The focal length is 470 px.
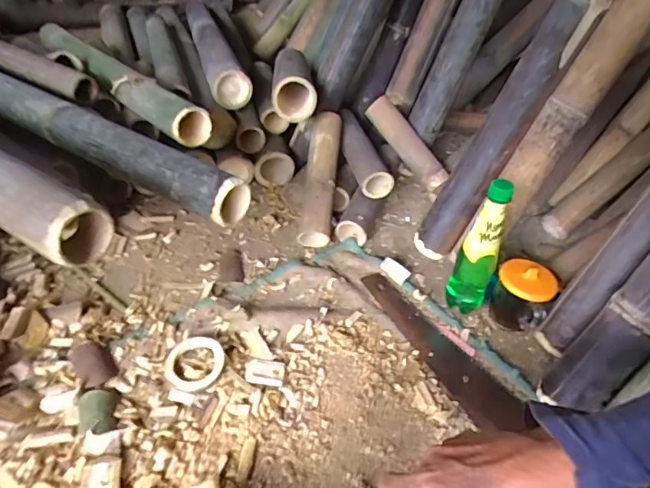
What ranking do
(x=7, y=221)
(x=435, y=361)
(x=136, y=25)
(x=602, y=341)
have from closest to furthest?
(x=7, y=221) < (x=602, y=341) < (x=435, y=361) < (x=136, y=25)

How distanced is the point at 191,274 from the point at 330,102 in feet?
1.46

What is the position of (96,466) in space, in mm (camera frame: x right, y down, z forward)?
(-234, 228, 478)

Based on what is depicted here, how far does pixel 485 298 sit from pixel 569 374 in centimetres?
17.8

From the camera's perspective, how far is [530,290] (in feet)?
2.10

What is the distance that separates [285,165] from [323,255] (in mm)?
215

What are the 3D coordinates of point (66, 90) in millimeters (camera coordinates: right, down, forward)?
(-399, -237, 718)

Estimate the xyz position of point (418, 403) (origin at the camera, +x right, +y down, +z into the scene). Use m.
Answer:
(0.118, 0.201, 0.585)

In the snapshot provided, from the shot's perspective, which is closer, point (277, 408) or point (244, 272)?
point (277, 408)

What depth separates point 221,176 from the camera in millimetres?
551

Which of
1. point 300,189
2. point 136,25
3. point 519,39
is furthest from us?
point 136,25

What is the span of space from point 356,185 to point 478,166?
0.23 m

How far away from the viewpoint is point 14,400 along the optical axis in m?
0.52

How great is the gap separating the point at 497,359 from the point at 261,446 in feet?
1.13

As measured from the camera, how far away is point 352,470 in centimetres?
51.9

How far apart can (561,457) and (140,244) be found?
660 millimetres

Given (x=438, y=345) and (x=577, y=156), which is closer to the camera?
(x=438, y=345)

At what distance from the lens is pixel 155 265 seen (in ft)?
2.40

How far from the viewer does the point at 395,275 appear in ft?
2.46

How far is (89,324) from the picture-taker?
24.59 inches

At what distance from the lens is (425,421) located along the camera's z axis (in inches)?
22.40

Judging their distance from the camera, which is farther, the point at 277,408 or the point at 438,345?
the point at 438,345

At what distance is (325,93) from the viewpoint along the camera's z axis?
913 mm
